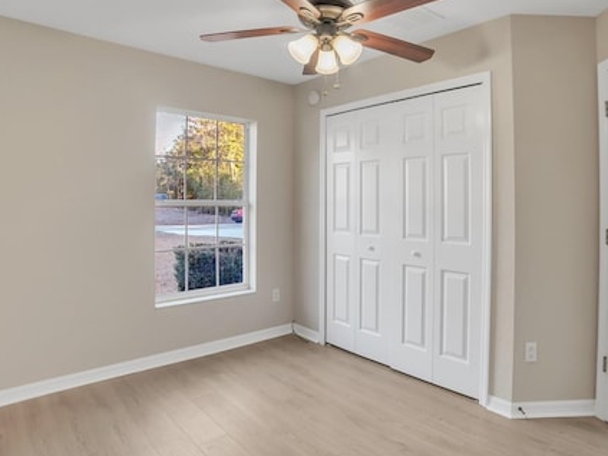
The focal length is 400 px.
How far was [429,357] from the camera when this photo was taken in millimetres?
2909

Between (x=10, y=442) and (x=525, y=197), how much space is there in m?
3.27

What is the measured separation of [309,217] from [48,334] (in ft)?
7.32

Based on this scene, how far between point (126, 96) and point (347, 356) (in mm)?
2737

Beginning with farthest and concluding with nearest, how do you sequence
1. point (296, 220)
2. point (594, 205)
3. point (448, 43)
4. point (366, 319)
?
point (296, 220) → point (366, 319) → point (448, 43) → point (594, 205)

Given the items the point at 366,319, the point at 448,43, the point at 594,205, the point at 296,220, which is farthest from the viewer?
the point at 296,220

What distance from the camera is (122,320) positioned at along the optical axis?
3283mm

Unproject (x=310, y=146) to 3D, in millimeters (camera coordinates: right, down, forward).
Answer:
(82, -785, 3948)

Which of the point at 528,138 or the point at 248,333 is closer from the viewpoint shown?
the point at 528,138

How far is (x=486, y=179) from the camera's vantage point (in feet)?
8.23

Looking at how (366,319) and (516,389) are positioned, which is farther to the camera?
(366,319)

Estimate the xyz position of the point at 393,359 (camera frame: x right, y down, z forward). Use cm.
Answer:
(73, 106, 319)

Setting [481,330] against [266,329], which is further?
[266,329]

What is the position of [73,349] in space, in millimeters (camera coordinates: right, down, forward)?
(-1618, 867, 3088)

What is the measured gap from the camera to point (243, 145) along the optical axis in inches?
157

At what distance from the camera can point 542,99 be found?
2.33 m

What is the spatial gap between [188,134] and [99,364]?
1.97 m

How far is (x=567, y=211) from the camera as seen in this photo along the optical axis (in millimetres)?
2317

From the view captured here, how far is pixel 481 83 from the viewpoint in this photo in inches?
100

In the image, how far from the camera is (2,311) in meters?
2.84

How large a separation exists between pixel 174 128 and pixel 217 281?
4.61 feet

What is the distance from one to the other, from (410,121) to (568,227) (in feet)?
4.39

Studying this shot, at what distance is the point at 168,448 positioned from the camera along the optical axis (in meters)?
2.26
